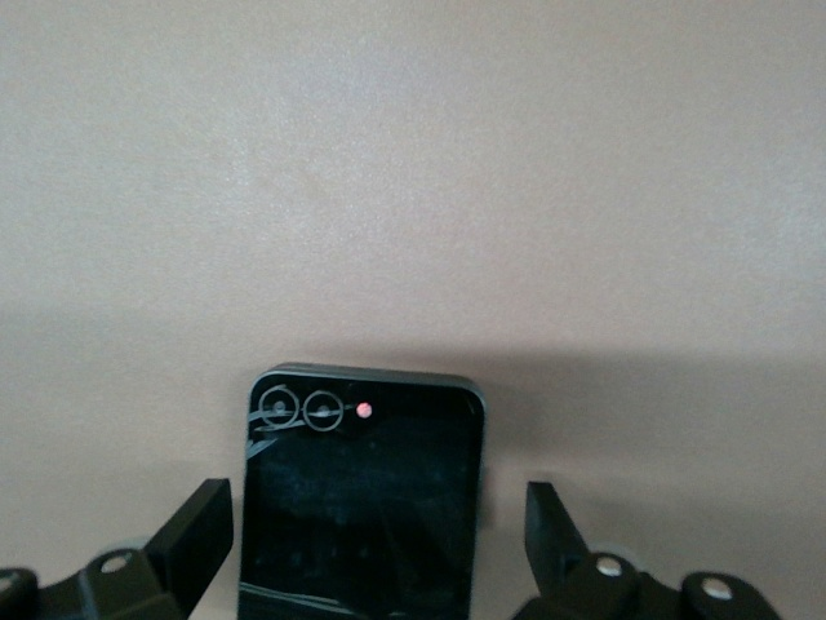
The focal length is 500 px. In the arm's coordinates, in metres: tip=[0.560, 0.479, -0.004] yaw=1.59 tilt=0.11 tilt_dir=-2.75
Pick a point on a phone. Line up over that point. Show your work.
Phone: at (365, 457)
Spot straight below the gripper: (383, 493)
Gap right in the picture ≈ -0.004 m
Gap up in the picture ≈ 0.018 m
Picture right, in the arm's axes = (cos(yaw), sin(yaw)) = (cos(1.59), sin(1.59)) = (-0.019, 1.000)
Picture up, in the arm's axes = (-sin(yaw), cos(yaw)) = (-1.000, -0.019)
Move = gap right × picture right + gap up × picture up = -0.004 × (-0.019, 1.000) + 0.018 × (-1.000, -0.019) = (-0.018, -0.004) m
Target = tip + move = (0.560, 0.479) + (-0.018, -0.004) = (0.542, 0.475) m
Distance to move = √((-0.018)² + (-0.004)²) = 0.018 m
Lined up before moving (within 0.02 m)? 0.018 < 0.02, so yes
